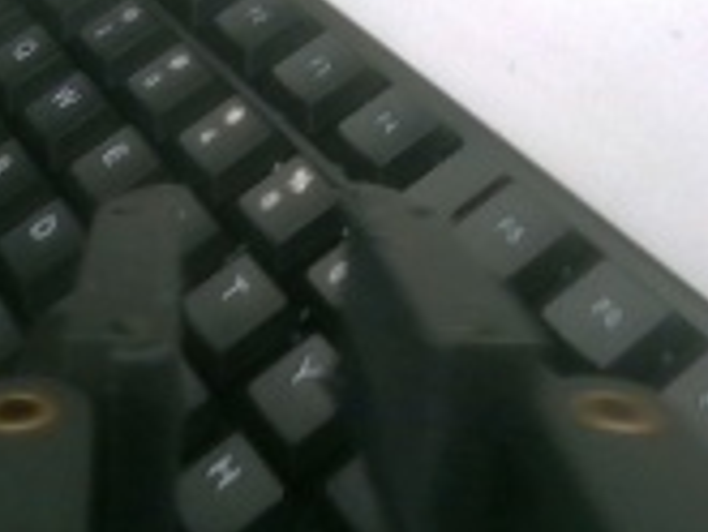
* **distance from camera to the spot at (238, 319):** 6 inches.
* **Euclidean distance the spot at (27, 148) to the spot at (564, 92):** 4 inches.
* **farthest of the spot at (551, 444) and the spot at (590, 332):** The spot at (590, 332).
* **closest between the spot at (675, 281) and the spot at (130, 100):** The spot at (675, 281).
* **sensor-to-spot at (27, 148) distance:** 7 inches.
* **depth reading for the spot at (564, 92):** 8 inches.
